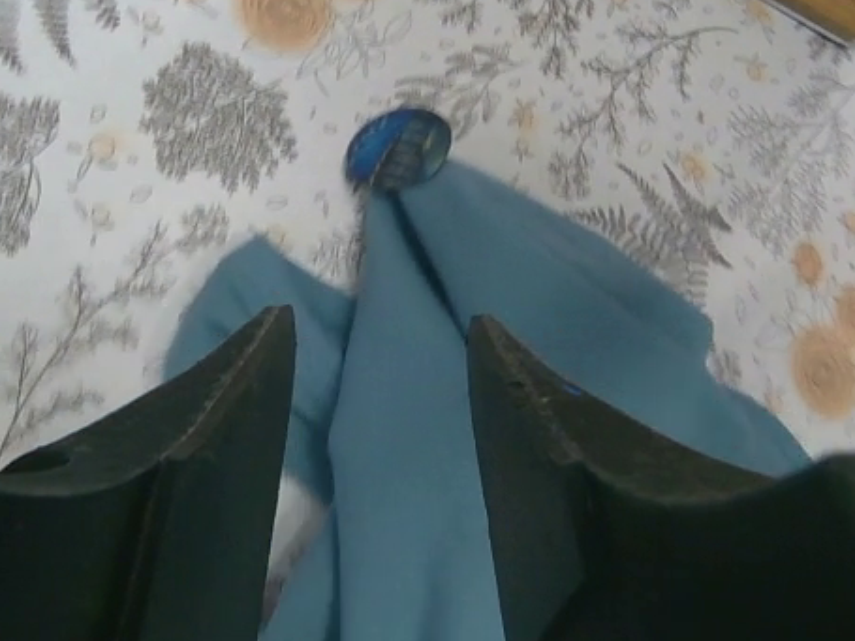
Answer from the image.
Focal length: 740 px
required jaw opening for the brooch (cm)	4.3
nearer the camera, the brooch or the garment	garment
